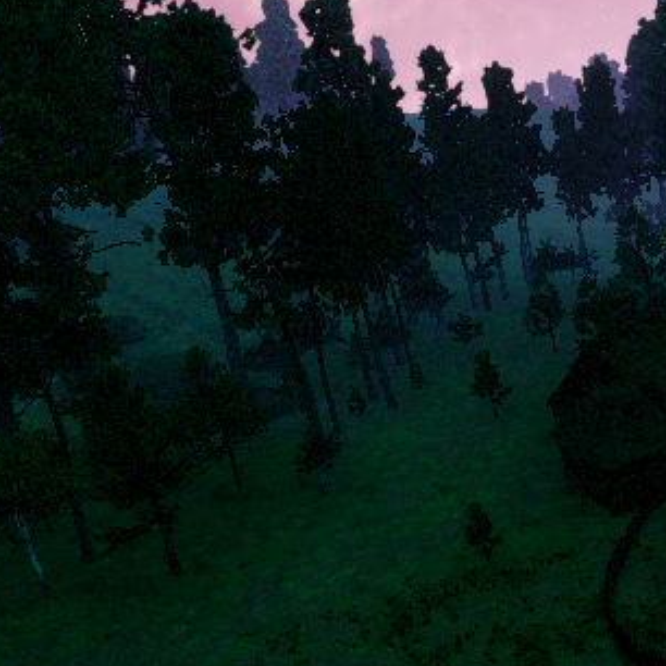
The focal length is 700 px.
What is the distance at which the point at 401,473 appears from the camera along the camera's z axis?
53521mm

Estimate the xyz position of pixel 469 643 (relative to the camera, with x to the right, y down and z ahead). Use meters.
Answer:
(6.28, 14.13, 30.65)

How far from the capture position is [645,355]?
47954mm

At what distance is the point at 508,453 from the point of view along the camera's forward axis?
50.2 m

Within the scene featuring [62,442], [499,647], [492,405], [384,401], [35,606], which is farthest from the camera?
[384,401]

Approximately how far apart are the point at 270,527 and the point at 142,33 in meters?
42.7

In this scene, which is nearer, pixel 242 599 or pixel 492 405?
pixel 242 599

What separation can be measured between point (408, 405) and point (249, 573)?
29830 mm

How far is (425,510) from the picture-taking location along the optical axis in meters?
45.7

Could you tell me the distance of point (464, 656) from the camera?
2972cm

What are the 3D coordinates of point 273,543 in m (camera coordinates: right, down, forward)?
(-3.78, 14.30, 46.89)

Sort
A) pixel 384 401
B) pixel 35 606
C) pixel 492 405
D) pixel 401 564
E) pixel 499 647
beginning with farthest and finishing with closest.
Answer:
pixel 384 401 > pixel 492 405 > pixel 35 606 > pixel 401 564 > pixel 499 647

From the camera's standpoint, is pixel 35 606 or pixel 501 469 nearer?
pixel 35 606

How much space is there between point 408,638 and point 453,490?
16.1 meters

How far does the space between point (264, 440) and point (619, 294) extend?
38240 millimetres

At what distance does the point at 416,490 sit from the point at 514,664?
21330 mm

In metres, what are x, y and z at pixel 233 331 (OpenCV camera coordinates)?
(-10.02, 0.18, 74.56)

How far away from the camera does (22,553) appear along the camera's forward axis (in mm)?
52097

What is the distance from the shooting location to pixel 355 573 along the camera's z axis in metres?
40.1

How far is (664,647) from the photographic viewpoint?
26.9m

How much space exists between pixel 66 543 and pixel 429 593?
28.9 metres

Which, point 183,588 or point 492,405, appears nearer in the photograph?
point 183,588

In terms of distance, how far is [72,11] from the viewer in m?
65.4
